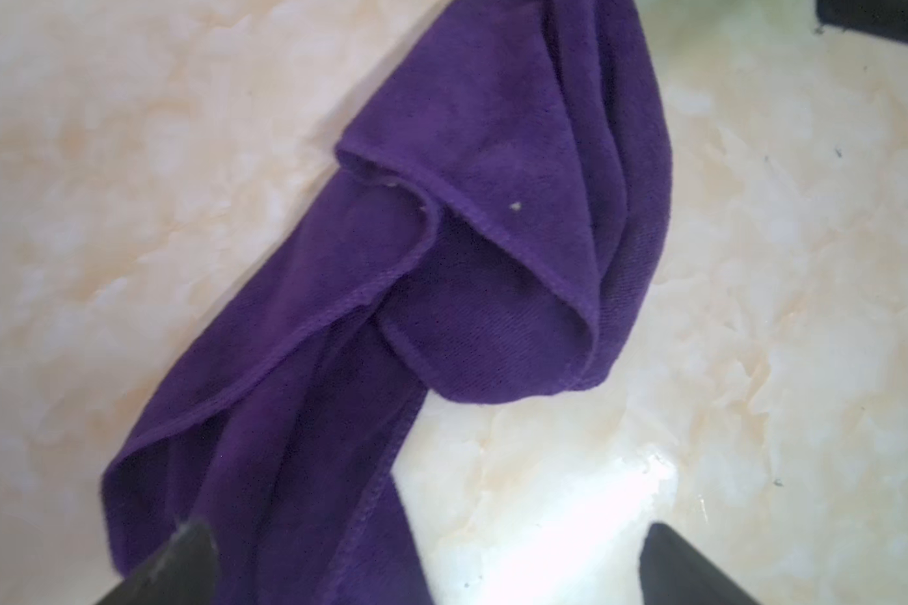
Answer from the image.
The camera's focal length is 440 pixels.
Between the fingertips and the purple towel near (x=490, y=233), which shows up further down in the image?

the fingertips

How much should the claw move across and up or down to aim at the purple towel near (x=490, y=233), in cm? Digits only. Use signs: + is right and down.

(2.5, -3.8)

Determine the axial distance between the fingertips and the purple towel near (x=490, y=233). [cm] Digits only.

8.6

